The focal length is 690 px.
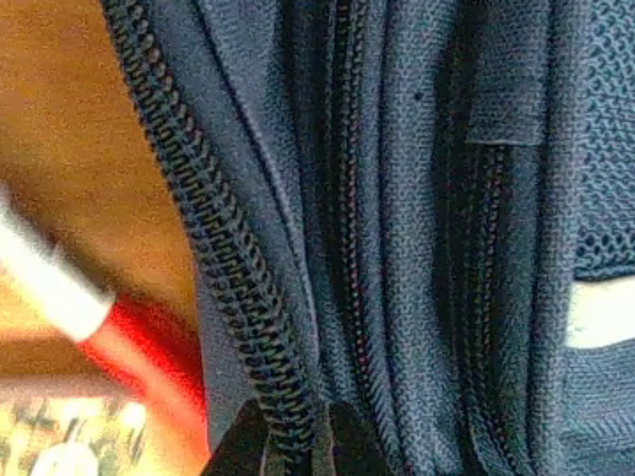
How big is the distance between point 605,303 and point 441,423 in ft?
0.145

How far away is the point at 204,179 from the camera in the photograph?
0.305 feet

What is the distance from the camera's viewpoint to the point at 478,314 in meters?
0.120

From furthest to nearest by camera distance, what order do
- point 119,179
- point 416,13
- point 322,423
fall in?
point 119,179 → point 416,13 → point 322,423

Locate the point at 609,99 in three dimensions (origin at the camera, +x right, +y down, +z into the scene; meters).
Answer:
(0.058, -0.027, 0.137)

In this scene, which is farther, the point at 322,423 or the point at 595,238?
the point at 595,238

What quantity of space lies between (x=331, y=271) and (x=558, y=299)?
0.038m

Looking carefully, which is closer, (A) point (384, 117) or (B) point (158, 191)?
(A) point (384, 117)

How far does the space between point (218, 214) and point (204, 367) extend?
5.6 centimetres

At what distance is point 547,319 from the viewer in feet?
0.380

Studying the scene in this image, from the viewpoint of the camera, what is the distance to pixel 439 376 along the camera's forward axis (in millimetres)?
123

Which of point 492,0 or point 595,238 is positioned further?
point 595,238

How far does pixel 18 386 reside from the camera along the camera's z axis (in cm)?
12.6

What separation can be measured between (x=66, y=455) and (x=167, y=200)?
5.1 centimetres

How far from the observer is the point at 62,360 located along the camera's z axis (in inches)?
5.19

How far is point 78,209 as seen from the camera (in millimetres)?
130

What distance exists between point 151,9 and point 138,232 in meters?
0.055

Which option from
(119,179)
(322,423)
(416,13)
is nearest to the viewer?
(322,423)

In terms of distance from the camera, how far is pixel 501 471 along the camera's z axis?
0.427ft

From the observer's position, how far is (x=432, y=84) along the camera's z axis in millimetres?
115

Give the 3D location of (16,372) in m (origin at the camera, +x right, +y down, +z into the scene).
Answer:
(-0.056, 0.025, 0.128)

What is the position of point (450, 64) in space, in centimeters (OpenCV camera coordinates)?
(2.2, -2.9, 11.7)

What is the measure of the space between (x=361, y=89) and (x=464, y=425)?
63mm
